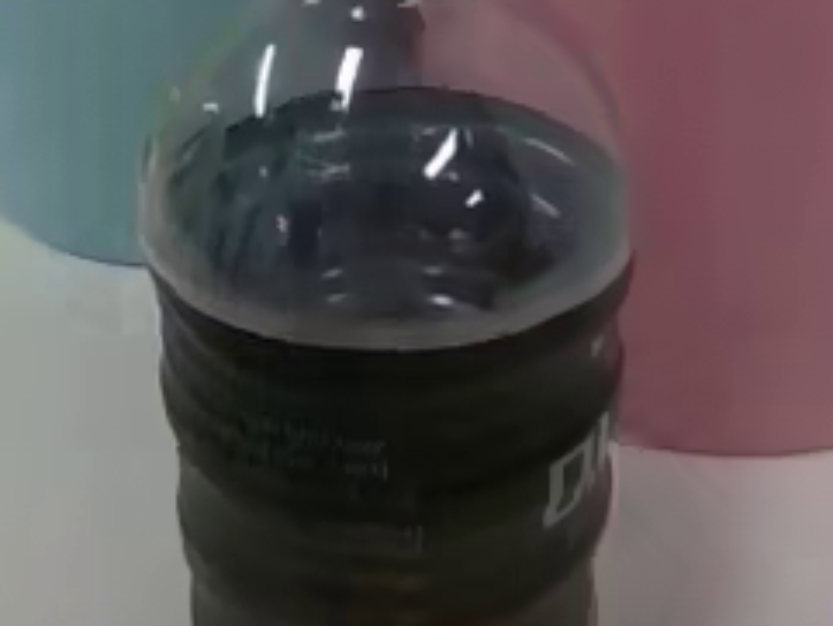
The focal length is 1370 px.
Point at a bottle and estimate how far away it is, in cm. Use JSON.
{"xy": [392, 268], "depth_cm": 16.3}
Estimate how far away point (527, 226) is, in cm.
16.7
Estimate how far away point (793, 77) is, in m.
0.263
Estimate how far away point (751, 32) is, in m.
0.259
